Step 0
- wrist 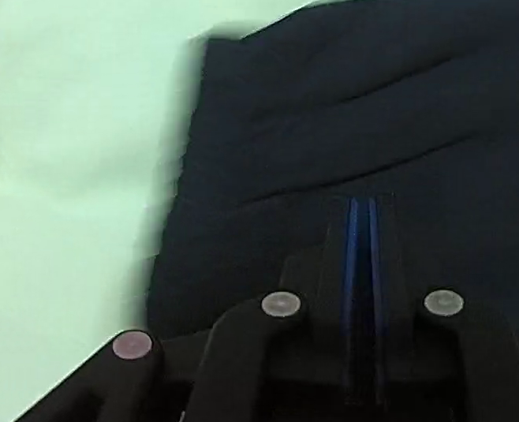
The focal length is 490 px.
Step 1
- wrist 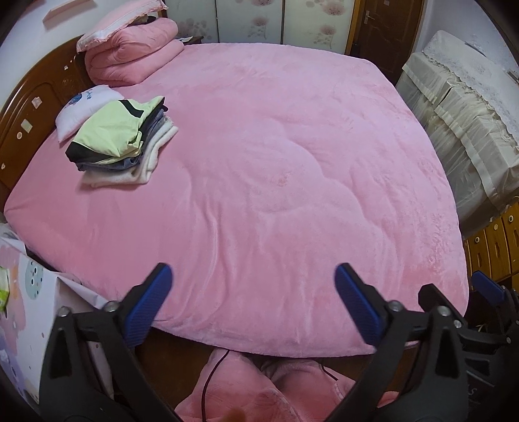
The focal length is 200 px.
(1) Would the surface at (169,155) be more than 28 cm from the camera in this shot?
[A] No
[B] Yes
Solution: B
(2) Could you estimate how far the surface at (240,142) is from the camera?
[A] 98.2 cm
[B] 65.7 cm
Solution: B
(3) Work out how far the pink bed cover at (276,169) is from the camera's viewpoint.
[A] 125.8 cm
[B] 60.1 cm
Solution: B
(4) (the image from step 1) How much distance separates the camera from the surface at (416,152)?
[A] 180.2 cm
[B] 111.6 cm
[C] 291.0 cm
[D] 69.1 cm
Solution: D
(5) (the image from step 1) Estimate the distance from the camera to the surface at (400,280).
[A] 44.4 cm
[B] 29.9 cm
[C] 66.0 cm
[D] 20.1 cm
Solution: A
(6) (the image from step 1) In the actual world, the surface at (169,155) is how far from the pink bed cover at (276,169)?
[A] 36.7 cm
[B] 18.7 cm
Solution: A
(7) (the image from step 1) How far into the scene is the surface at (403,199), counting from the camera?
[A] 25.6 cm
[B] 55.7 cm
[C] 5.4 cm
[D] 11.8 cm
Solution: B
